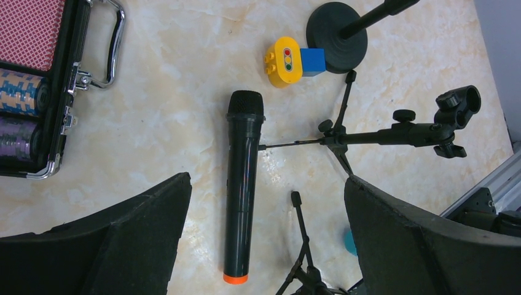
The gripper's remaining advance to be level with the black microphone is 15.2 cm.
Counting only the direction the gripper points, the poker chip case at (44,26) is ahead of the jaw tips by 17.9 cm.
From the end effector fingertips to the clip stand at (313,279) it is 23.5 cm.
The lateral move that lines the hand up with the black microphone is 2.4 cm left.
